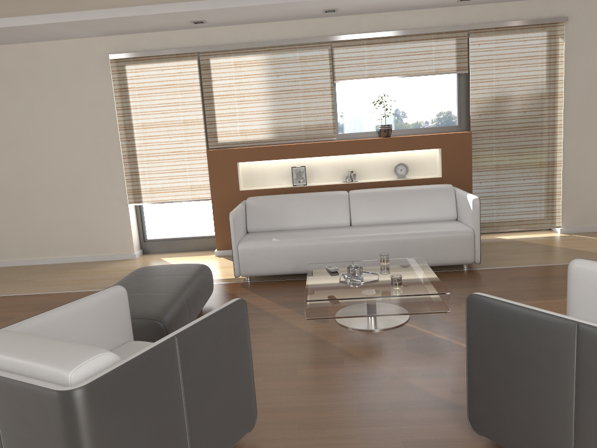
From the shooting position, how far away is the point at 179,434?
187cm

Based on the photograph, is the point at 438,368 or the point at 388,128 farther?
the point at 388,128

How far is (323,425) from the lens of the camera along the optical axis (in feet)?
7.84

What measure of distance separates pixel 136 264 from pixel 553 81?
16.3 feet

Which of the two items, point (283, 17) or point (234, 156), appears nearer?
point (283, 17)

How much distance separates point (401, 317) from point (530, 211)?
9.68ft

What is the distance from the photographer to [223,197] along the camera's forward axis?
19.1 feet

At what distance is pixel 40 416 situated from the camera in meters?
1.54

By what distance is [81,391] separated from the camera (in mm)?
1505

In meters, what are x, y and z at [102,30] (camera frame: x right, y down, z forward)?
(-2.04, -2.01, 5.37)

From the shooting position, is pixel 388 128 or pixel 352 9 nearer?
pixel 352 9

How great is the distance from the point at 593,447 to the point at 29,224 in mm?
6074

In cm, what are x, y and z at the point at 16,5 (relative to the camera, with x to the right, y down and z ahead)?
(-246, -191, 451)

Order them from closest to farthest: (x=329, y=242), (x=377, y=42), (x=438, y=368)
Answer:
(x=438, y=368)
(x=329, y=242)
(x=377, y=42)

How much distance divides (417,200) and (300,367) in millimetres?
2664

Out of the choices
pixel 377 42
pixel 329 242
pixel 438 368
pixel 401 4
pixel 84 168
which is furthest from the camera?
pixel 84 168

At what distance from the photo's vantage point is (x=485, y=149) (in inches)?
224

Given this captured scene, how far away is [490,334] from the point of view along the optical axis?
79.4 inches

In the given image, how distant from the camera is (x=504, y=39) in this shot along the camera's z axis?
215 inches

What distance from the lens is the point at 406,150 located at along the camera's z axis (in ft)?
18.5

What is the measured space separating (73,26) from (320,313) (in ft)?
12.8

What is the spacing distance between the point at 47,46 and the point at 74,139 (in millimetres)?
1036

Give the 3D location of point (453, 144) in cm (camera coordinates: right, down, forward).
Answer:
(168, -86, 560)
